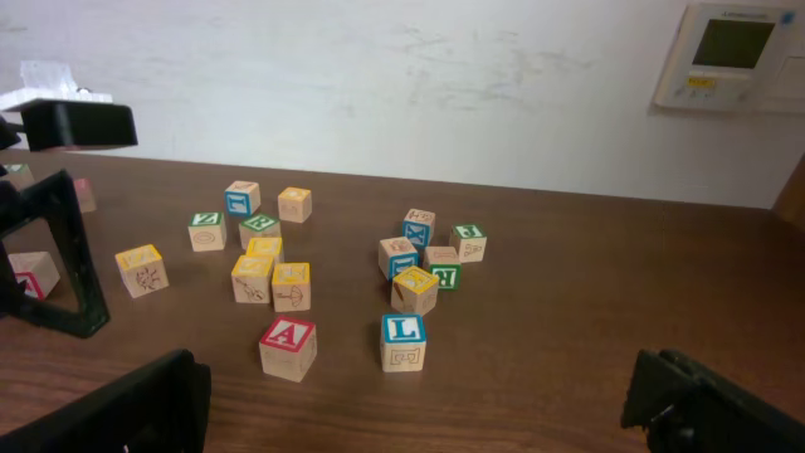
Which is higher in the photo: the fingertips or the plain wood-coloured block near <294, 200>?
the plain wood-coloured block near <294, 200>
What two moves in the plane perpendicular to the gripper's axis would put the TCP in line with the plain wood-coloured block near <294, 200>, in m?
0.125 m to the left, 0.102 m down
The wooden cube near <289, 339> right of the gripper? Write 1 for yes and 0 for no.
0
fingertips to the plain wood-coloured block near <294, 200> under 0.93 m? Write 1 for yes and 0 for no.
1
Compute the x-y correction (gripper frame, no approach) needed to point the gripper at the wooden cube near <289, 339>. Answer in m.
0.077 m to the left, 0.120 m down
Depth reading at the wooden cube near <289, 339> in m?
about 0.285 m
